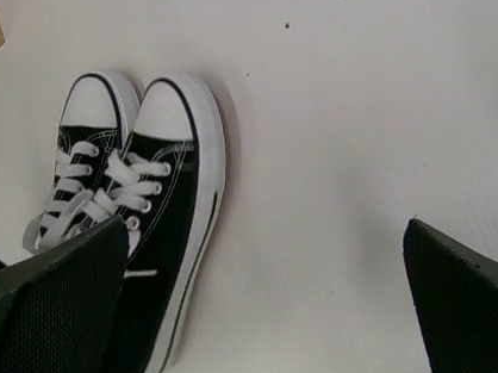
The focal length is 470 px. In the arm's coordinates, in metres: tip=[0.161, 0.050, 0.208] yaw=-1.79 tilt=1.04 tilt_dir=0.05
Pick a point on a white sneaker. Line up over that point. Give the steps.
White sneaker: pixel (101, 105)
Spot straight below the gripper: (385, 230)
Error right in the image: about -0.226 m
Error up in the image: about 0.103 m
Image right, in the arm's axes = (cos(yaw), sin(yaw)) = (cos(-1.79), sin(-1.79)) = (-0.217, -0.976)
Image up, in the arm's axes = (-sin(yaw), cos(yaw)) = (0.976, -0.217)
Move = error right * image right + error up * image up = -0.226 * (-0.217, -0.976) + 0.103 * (0.976, -0.217) = (0.150, 0.198) m
New position = tip + move = (0.161, 0.050) + (0.150, 0.198) = (0.311, 0.248) m
Length of the move = sqrt(0.150^2 + 0.198^2) = 0.248 m
Lined up before the move (within 0.02 m)? 0.248 >= 0.02, so no
